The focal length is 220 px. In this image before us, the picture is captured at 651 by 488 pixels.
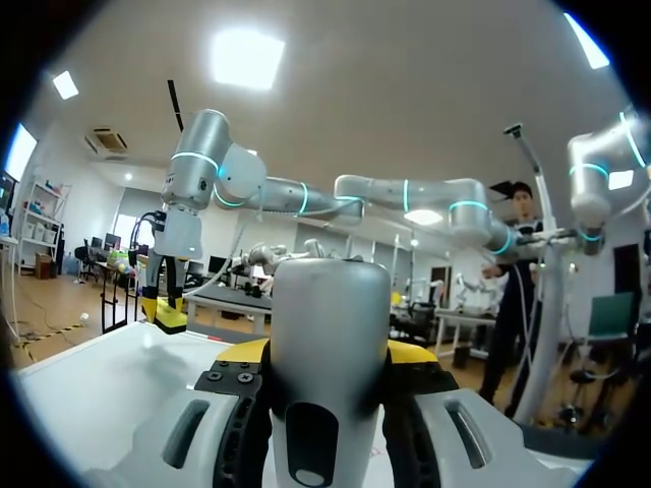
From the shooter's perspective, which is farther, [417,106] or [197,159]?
[417,106]

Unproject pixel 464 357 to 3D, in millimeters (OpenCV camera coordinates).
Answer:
(1932, 1530, 2402)

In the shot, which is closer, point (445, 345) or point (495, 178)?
point (495, 178)

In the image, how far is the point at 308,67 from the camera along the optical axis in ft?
4.418

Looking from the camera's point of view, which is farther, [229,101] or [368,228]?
[368,228]

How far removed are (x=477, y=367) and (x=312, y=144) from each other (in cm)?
376.0

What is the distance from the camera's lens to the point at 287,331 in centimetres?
7.5

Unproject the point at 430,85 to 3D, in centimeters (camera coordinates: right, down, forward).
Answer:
(88.2, -146.2, 132.2)

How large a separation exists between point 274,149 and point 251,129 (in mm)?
504

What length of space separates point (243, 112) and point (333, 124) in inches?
40.91

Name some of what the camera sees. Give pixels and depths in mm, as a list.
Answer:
- probe [327,337]: 71 mm

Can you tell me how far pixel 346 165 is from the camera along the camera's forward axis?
2916mm

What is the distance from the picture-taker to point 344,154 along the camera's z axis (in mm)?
2669

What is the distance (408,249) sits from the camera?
5.195m

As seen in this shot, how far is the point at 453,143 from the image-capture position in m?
1.994

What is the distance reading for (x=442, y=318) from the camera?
9.834ft

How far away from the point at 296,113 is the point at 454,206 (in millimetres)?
2098

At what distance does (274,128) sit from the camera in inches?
87.92
